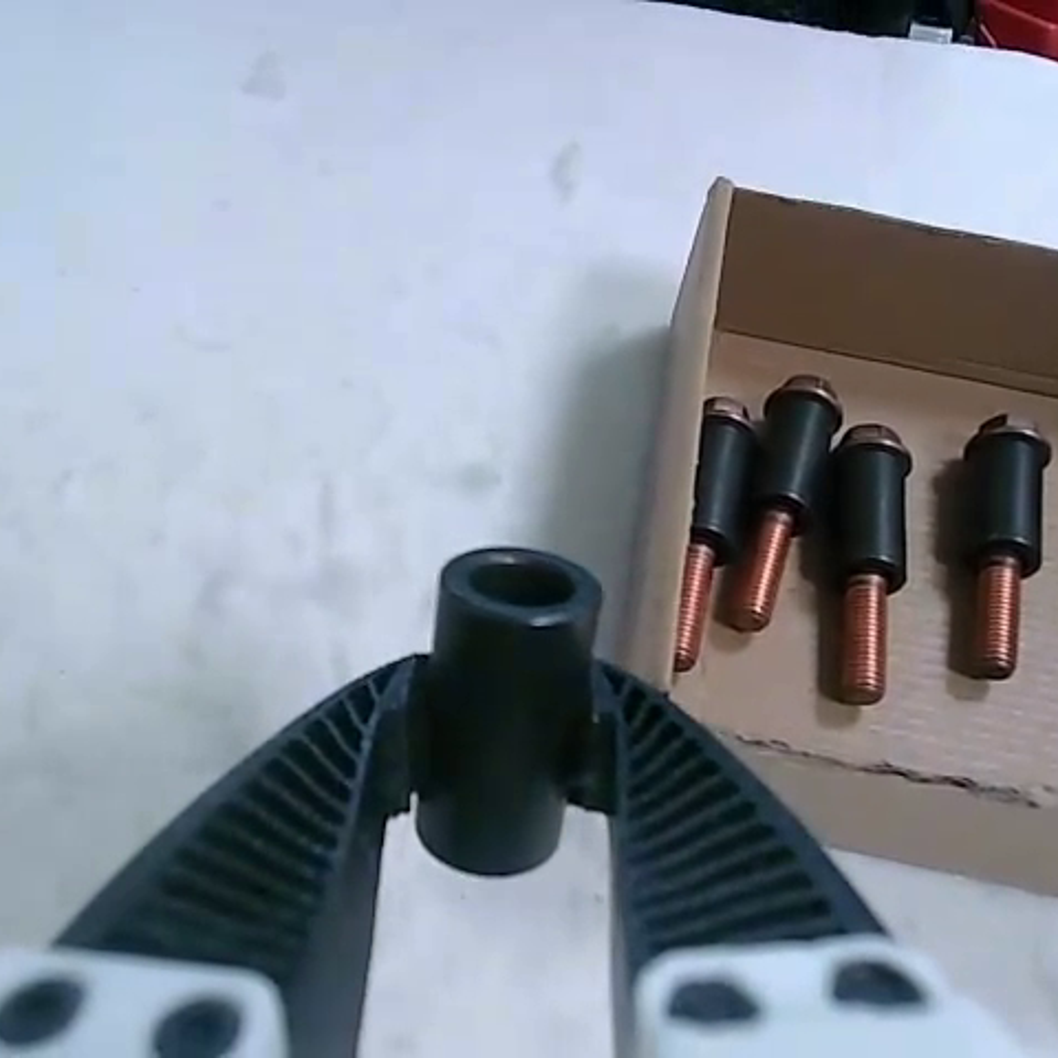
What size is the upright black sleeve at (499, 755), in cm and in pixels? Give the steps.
Real size ≈ 4.3 cm
Opposite edges: (492, 876), (512, 548)
Apparent size = √((512 − 492)² + (876 − 548)²) = 329 px
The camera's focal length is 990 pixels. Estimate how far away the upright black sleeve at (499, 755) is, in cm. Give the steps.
Depth = focal length × real size ÷ apparent size = 990 × 4.3 ÷ 329 = 12.9 cm
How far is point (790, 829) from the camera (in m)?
0.097
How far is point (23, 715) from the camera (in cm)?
21.1
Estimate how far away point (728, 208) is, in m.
0.243
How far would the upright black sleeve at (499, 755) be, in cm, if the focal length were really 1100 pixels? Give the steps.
Depth = focal length × real size ÷ apparent size = 1100 × 4.3 ÷ 329 = 14.4 cm
